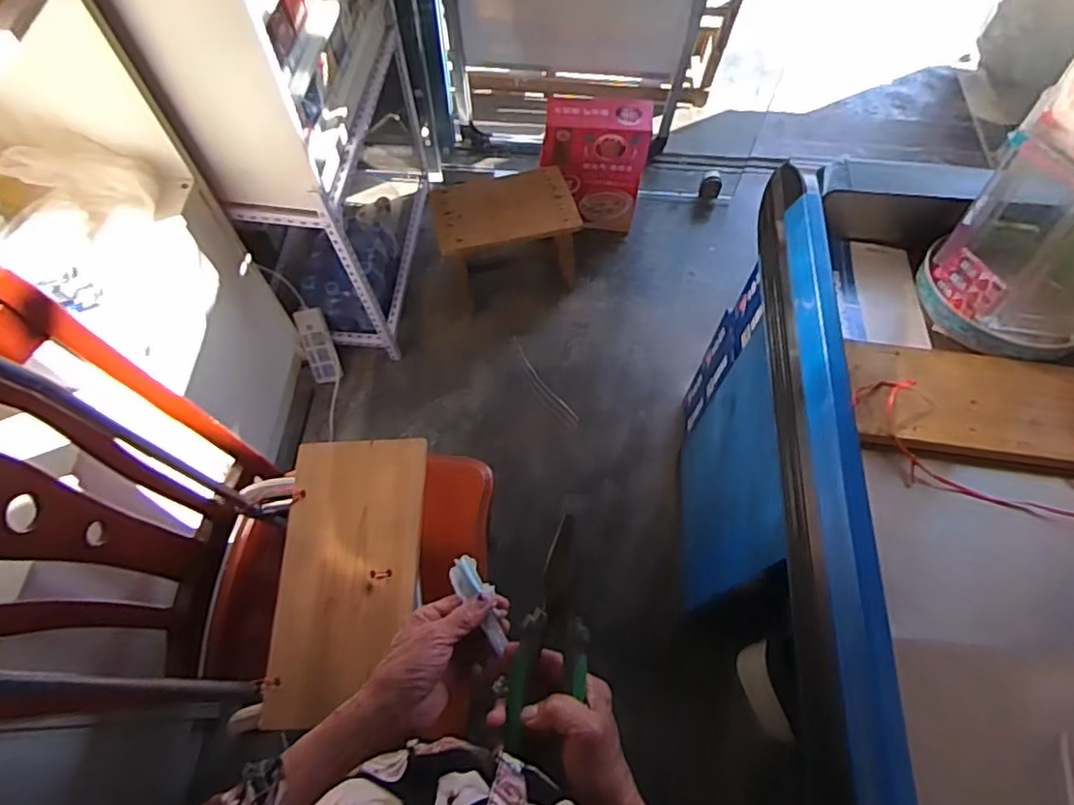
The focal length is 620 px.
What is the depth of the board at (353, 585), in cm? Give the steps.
Edge pixels: (355, 441), (313, 727)
Physical span across the line of sight ≈ 37.1 cm
Span in pixels = √((355 - 313)² + (727 - 441)²) = 289 px
Distance from the camera = focal length · physical span / span in pixels = 620 · 37.1 / 289 = 79.6 cm
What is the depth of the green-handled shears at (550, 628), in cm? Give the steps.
Edge pixels: (572, 515), (517, 756)
Physical span across the line of sight ≈ 19.3 cm
Span in pixels = √((572 - 517)² + (756 - 515)²) = 247 px
Distance from the camera = focal length · physical span / span in pixels = 620 · 19.3 / 247 = 48.4 cm
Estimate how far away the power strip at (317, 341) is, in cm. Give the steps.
Edge pixels: (304, 308), (331, 383)
Physical span across the line of sight ≈ 21.3 cm
Span in pixels = √((331 - 304)² + (383 - 308)²) = 80 px
Distance from the camera = focal length · physical span / span in pixels = 620 · 21.3 / 80 = 165.1 cm
